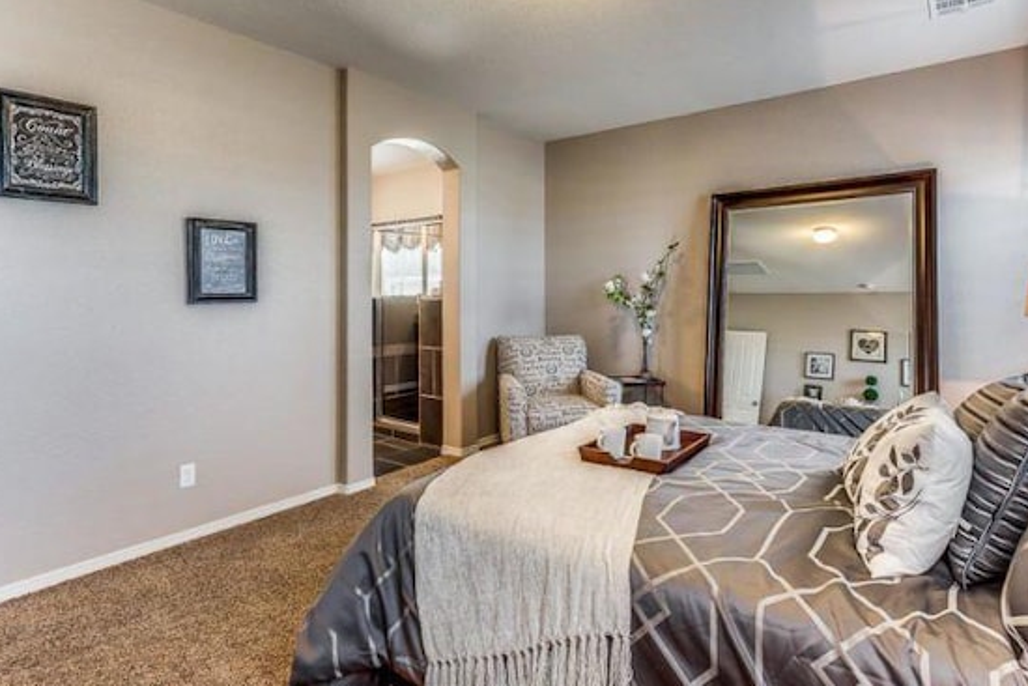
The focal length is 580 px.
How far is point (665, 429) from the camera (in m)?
2.252
